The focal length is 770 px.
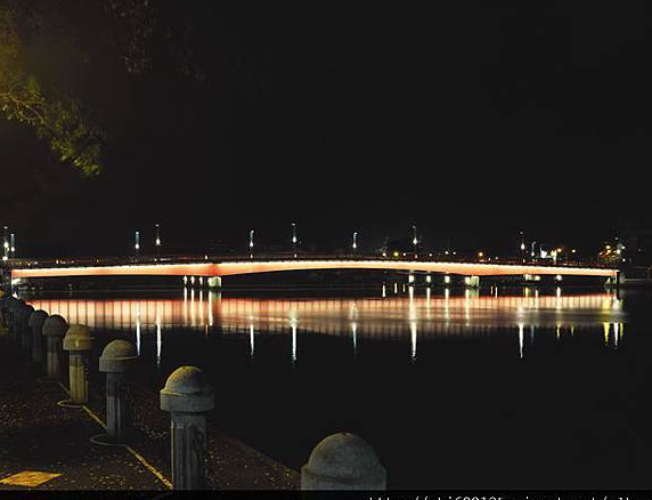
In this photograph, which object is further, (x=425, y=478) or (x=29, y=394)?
(x=425, y=478)

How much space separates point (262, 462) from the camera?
8.84 metres

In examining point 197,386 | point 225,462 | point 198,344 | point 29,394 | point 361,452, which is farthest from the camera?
point 198,344

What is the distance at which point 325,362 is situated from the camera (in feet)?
112

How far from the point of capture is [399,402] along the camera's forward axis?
24.8 meters

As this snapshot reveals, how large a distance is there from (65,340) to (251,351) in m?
27.4

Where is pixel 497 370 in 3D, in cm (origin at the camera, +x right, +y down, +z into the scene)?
(729, 511, 3287)

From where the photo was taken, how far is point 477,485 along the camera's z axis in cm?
1553

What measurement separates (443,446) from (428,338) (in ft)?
84.7

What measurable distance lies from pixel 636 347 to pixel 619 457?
84.4 ft

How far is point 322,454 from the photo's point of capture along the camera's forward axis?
14.9 feet

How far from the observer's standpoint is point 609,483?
15958mm

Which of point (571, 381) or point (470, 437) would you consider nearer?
point (470, 437)

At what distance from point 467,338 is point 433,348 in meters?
5.81

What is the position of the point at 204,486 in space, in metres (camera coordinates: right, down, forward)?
(-1.07, 2.08, 6.77)

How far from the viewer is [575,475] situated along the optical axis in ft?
54.6

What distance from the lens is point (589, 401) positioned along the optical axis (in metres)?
26.2

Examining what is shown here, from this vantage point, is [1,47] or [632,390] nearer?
[1,47]

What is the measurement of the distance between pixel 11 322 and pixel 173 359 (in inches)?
496

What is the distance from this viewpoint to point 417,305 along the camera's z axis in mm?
77540

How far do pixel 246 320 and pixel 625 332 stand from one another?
1025 inches

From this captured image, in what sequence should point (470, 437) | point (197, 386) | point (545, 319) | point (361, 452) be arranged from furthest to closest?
point (545, 319) > point (470, 437) > point (197, 386) > point (361, 452)

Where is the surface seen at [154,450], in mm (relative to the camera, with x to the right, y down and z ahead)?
(-1987, 2317, 8927)
